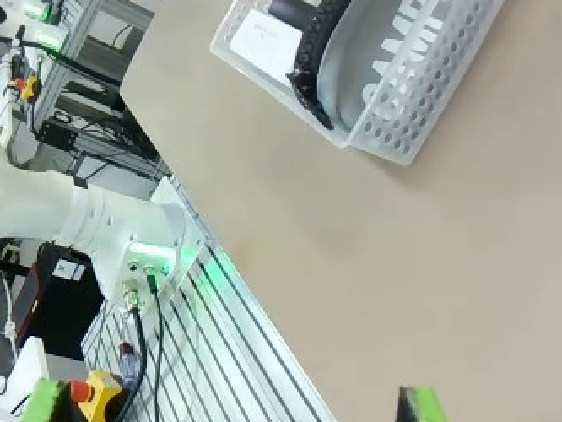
Camera-to-basket located at <436, 71> range in mm? Format: JSON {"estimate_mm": 446}
Tell me if the surface at <172, 135> is farther away than the surface at <524, 37>. Format: JSON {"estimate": true}
Seen from the camera, which is farther off, the surface at <226, 223> or the surface at <54, 102>? Format: JSON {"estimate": "surface at <54, 102>"}
